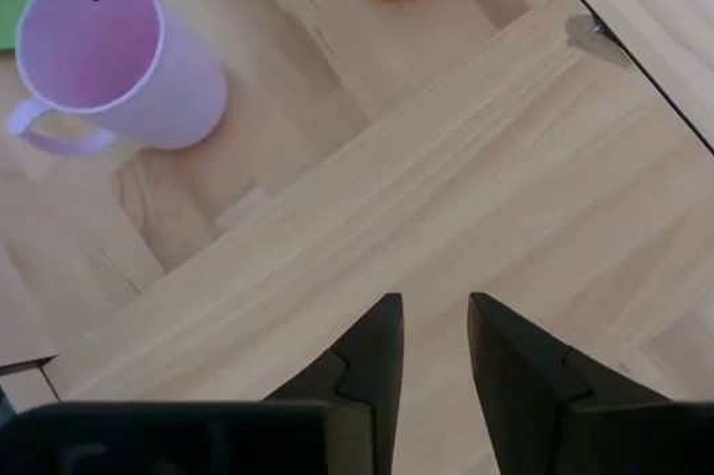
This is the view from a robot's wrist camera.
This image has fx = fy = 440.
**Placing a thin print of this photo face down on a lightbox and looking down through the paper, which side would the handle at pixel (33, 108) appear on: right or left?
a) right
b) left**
a

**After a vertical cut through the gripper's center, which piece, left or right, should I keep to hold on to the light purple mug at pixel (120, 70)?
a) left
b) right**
a

